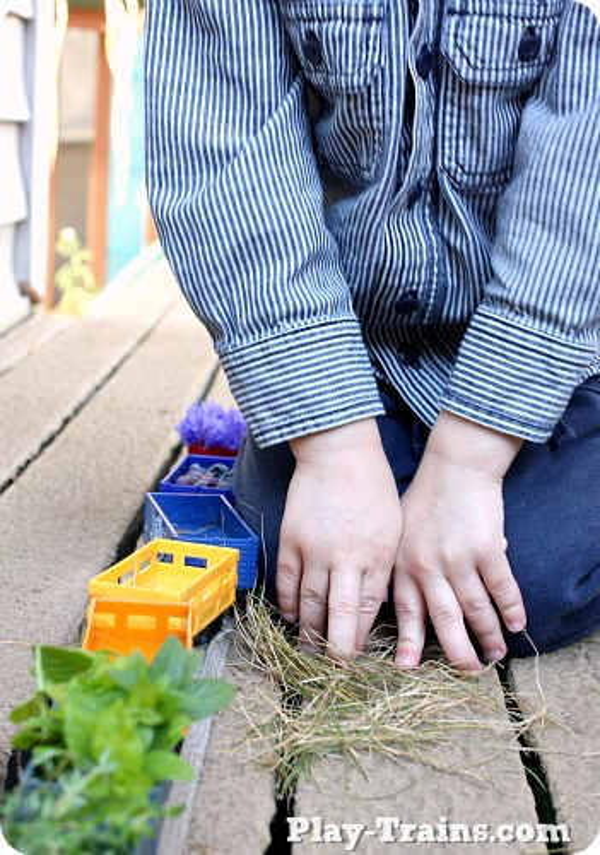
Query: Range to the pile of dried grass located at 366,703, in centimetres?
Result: 97.3 cm
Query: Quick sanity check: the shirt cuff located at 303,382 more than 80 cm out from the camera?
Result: yes
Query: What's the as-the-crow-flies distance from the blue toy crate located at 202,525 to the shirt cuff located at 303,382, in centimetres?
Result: 14.7 cm
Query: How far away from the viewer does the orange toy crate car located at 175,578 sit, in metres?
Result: 1.031 m
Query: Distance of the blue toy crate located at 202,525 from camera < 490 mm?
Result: no
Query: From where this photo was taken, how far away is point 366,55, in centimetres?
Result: 105.0 cm
